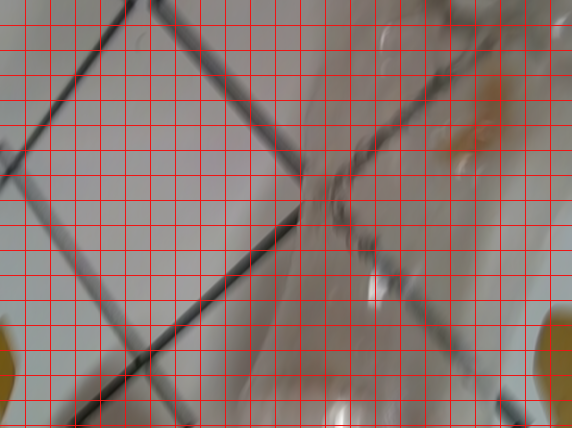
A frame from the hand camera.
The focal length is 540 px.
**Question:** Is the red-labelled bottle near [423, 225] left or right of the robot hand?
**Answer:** right

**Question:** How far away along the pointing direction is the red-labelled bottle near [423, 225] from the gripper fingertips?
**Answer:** around 2.4 inches

